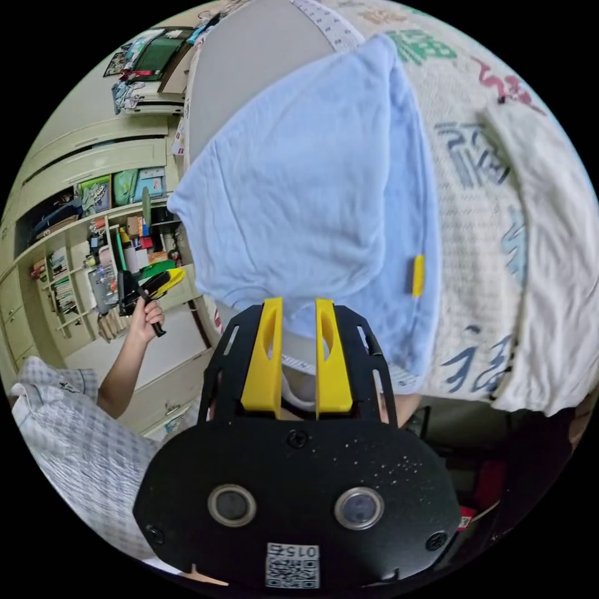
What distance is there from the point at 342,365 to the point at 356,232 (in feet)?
0.54

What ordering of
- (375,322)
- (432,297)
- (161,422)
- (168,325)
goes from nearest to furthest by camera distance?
(432,297) < (375,322) < (161,422) < (168,325)

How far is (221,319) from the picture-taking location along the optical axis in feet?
1.96

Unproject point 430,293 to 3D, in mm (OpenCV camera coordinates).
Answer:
(161, -13, 178)

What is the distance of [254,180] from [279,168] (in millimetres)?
51

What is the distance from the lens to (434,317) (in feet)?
0.62

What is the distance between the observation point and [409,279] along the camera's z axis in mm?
187

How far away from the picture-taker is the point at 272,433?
4.5 cm

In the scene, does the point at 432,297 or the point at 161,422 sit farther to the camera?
the point at 161,422

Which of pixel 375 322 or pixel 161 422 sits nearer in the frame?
pixel 375 322

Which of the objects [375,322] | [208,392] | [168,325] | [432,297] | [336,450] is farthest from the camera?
[168,325]

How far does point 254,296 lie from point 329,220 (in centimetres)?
24.0

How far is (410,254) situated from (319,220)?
12.0cm

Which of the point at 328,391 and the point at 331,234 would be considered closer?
the point at 328,391

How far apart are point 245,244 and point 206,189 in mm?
195

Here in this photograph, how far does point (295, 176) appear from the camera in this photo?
0.19 m

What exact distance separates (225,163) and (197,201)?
0.618 ft

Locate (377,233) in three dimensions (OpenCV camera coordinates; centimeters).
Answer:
(9.1, -8.3, 18.1)

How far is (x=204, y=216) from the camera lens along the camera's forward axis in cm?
37.2

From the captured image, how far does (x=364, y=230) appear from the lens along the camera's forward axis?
18.0 cm

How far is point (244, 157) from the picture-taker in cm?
21.3

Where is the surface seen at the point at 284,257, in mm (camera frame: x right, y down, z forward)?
(-24, -77, 278)

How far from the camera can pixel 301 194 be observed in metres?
0.20
